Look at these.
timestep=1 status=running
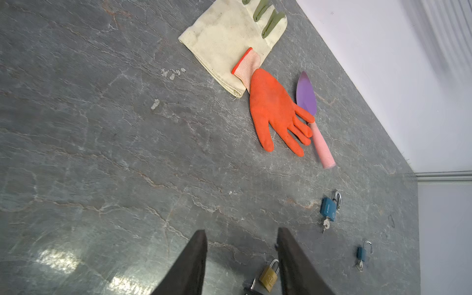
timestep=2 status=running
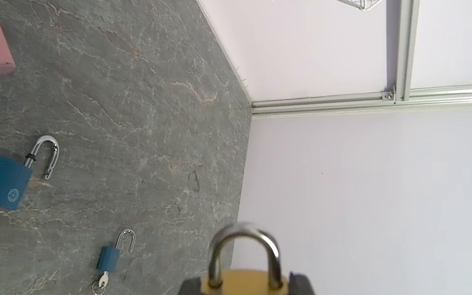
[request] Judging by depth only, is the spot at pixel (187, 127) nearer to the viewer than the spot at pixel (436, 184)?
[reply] yes
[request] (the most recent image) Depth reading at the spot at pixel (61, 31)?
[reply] 33.5cm from the camera.
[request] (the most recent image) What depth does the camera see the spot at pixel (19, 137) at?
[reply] Approximately 30.0cm.
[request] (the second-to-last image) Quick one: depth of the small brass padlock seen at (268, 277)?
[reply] 25.6cm.
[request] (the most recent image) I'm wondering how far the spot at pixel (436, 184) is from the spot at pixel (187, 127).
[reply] Looks like 56.1cm.
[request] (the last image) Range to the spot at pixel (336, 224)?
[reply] Roughly 76.2cm.
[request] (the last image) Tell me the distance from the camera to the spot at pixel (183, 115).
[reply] About 56.4cm.
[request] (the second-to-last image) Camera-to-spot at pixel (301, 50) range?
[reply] It's about 42.9cm away.
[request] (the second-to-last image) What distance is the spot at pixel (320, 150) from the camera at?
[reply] It's about 35.7cm away.
